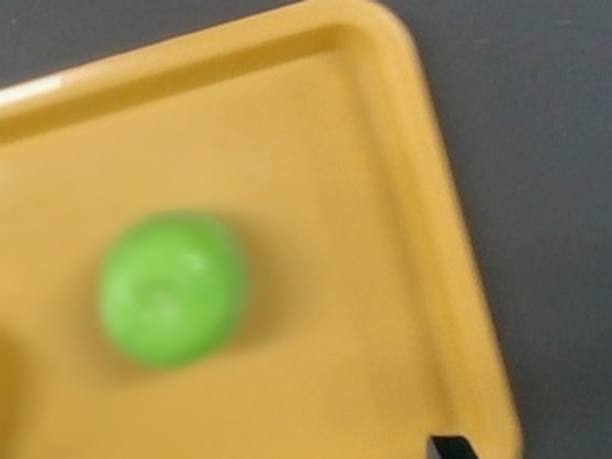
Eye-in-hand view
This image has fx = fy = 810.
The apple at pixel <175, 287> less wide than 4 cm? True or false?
false

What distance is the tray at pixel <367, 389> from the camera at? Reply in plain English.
The distance from the camera to the tray at pixel <367, 389> is 42.0 cm.

